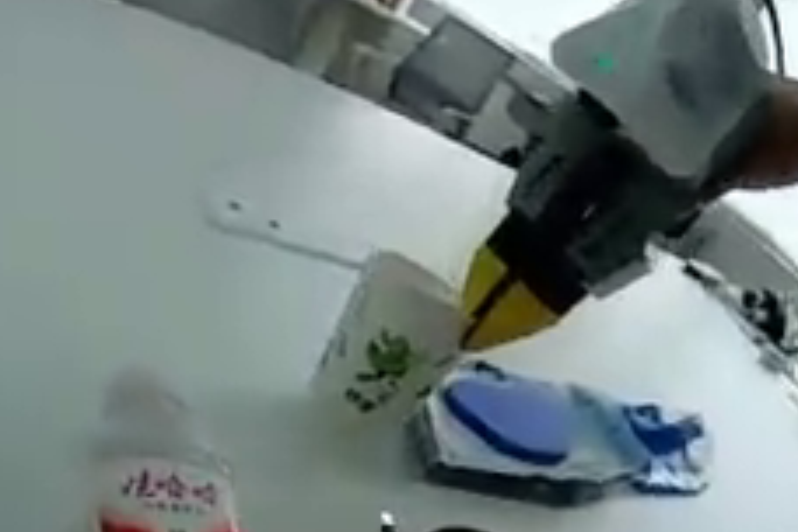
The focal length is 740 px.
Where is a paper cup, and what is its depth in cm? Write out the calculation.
Pixel: (393, 348)
Endpoints: (358, 417), (430, 273)
Apparent size = √((430 - 358)² + (417 - 273)²) = 161 px
Physical size ≈ 8.0 cm
Distance = focal length · physical size / apparent size = 740 · 8.0 / 161 = 36.8 cm
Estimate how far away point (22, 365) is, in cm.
31.2
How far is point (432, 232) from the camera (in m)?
0.77
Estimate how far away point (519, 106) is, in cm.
314.7
